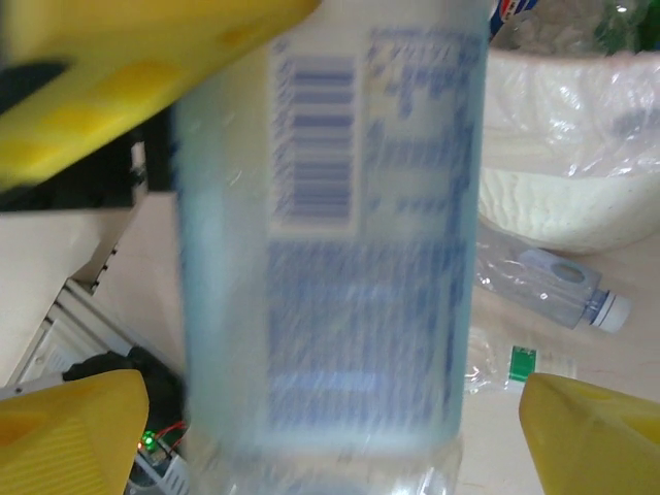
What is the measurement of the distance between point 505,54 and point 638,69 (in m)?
0.042

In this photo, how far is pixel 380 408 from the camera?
7.3cm

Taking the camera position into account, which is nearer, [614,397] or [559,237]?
[614,397]

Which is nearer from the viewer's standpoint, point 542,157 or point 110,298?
point 542,157

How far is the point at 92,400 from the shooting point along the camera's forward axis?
75mm

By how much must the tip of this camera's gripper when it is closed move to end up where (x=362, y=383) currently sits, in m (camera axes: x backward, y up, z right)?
(0.021, 0.009, 0.005)

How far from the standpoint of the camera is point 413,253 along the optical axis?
0.219ft

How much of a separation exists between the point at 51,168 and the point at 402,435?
0.255 ft

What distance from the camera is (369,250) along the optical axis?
0.219 ft

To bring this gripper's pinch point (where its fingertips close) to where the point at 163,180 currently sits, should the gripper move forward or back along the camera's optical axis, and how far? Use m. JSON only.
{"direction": "forward", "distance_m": 0.037}

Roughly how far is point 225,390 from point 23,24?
60 millimetres

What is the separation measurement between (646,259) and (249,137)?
0.423 metres

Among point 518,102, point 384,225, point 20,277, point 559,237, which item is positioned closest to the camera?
point 384,225

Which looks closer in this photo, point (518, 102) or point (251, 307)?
point (251, 307)

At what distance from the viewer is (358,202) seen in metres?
0.065

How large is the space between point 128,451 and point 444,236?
0.081 meters

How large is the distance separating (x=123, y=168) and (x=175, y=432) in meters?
0.472

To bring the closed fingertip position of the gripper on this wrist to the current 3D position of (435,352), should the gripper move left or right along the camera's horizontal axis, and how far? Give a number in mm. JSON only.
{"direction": "right", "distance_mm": 18}

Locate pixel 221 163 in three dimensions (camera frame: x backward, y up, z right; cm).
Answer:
(-6.5, 1.4, -1.7)

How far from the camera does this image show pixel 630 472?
6.3cm

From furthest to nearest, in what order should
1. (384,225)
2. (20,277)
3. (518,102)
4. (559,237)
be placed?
(20,277) → (559,237) → (518,102) → (384,225)

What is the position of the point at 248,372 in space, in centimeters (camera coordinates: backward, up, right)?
(-7.2, -2.2, -1.4)

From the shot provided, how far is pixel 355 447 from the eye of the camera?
0.250 ft

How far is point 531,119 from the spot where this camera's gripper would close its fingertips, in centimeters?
13.9

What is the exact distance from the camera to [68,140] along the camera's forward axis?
62 millimetres

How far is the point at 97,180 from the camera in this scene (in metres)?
0.111

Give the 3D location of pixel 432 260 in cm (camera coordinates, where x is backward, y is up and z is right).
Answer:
(-6.7, -0.2, 1.7)
